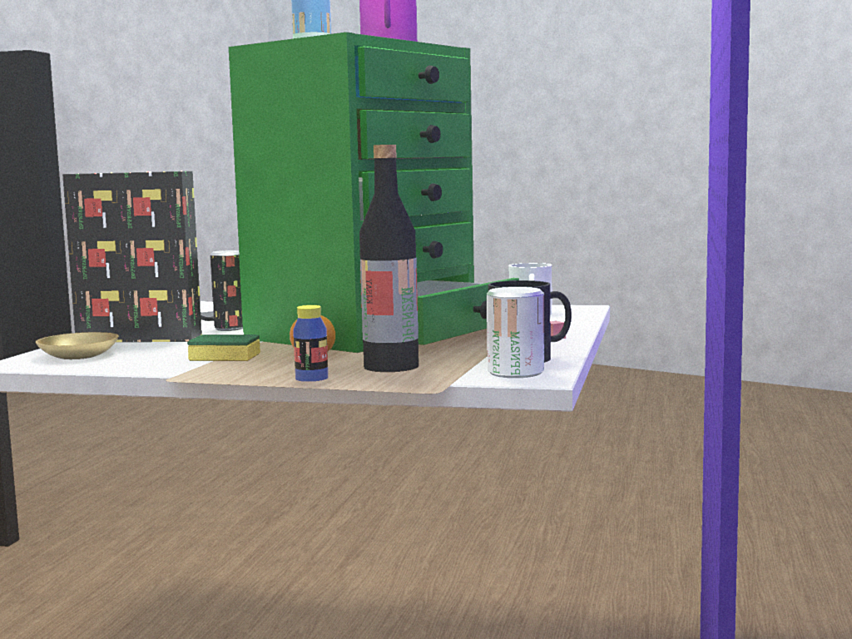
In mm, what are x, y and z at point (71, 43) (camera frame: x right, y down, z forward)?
(-1596, -1240, 4581)

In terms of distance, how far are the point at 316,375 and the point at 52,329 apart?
10.801ft

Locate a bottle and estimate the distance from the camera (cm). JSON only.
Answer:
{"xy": [388, 274], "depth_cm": 134.6}

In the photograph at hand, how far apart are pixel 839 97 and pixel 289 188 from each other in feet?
9.69

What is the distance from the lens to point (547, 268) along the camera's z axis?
180.9 cm

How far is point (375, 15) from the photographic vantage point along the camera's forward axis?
157.0 centimetres

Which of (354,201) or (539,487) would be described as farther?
(539,487)

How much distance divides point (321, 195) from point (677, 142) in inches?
119.15

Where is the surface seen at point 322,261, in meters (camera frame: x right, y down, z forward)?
(-0.155, -0.087, 1.526)

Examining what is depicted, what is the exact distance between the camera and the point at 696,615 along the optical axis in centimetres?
207.0

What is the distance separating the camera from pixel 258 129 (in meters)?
1.57

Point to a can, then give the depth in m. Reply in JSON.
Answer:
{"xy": [515, 332], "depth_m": 1.298}

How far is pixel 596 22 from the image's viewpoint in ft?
14.36

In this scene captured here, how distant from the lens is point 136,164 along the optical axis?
4.91 m

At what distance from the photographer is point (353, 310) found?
1503mm

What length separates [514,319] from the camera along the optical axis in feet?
4.25

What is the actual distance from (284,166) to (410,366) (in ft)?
1.28

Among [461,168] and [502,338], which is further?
[461,168]

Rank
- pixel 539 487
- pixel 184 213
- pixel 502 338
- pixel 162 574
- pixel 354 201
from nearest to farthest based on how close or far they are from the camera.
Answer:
pixel 502 338 < pixel 354 201 < pixel 184 213 < pixel 162 574 < pixel 539 487
